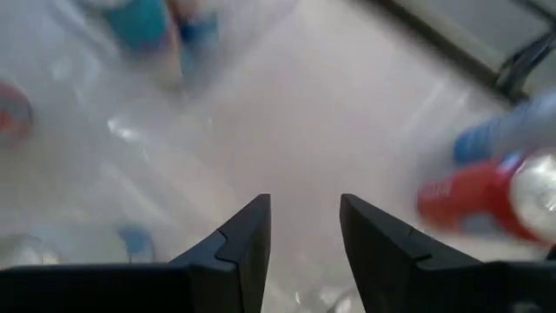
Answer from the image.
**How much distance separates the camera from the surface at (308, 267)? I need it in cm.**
About 28.2 centimeters.

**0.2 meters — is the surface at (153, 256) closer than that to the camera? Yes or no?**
No

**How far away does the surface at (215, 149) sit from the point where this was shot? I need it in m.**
Looks like 0.304 meters.

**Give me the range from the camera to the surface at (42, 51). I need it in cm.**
It's about 32.2 centimeters away.

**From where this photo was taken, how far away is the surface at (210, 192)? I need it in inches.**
Estimated at 11.6 inches.

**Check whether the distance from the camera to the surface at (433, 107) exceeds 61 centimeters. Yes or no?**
No

